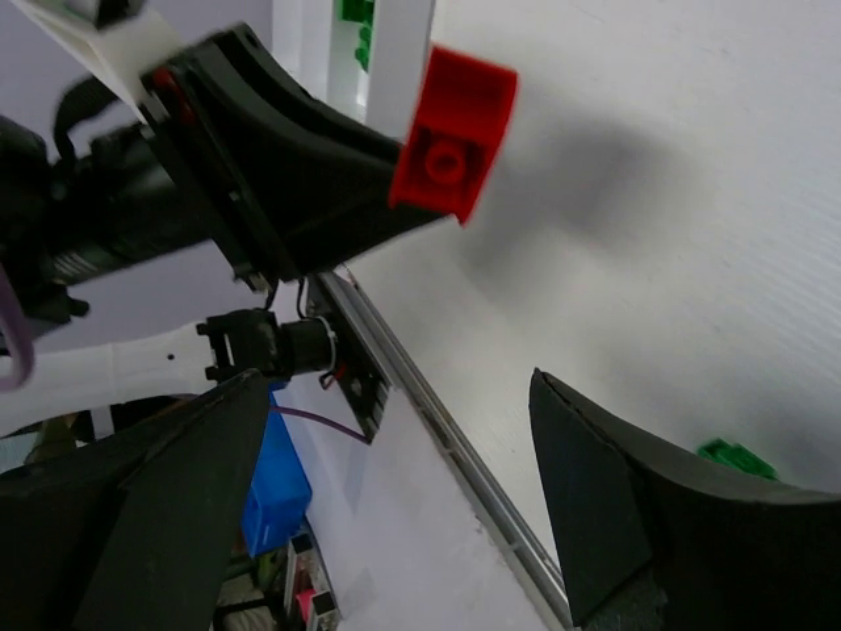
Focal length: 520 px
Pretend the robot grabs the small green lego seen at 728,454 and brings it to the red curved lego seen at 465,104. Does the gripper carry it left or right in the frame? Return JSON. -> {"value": "left"}
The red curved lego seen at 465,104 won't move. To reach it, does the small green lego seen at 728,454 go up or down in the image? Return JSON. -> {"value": "up"}
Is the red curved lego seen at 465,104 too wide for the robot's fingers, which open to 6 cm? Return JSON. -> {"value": false}
